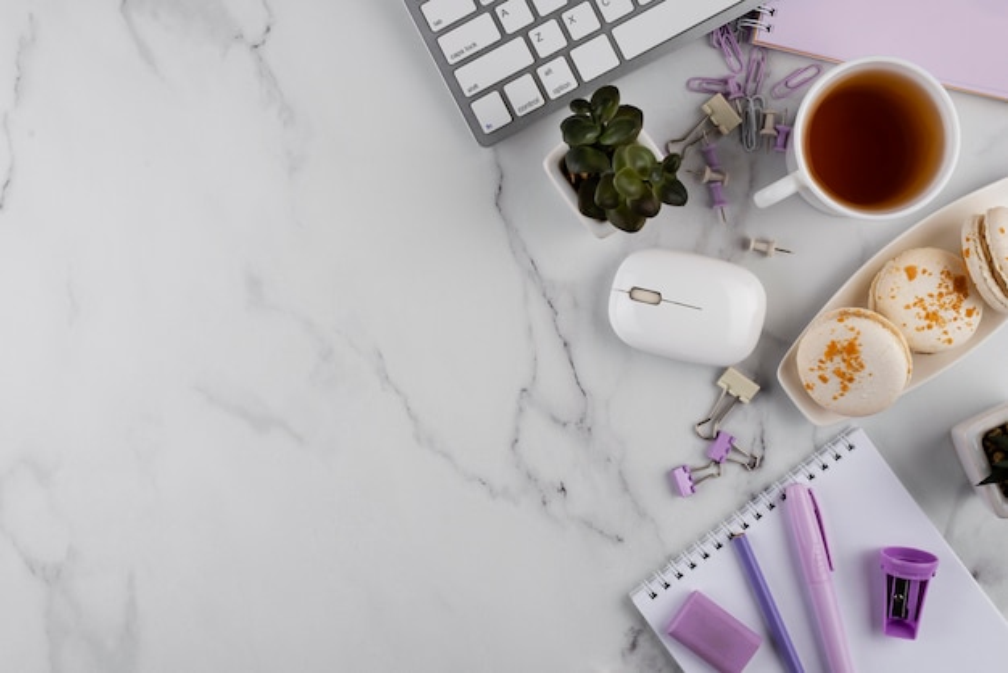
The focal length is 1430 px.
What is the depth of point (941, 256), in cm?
70.7
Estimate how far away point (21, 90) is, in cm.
74.6
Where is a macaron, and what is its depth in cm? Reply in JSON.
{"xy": [854, 361], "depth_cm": 69.7}
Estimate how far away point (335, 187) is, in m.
0.748
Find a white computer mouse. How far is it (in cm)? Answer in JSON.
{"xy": [686, 306], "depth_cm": 71.1}
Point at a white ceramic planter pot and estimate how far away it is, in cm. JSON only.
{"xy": [574, 195], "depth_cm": 71.3}
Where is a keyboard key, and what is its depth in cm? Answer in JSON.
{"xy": [493, 66], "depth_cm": 71.8}
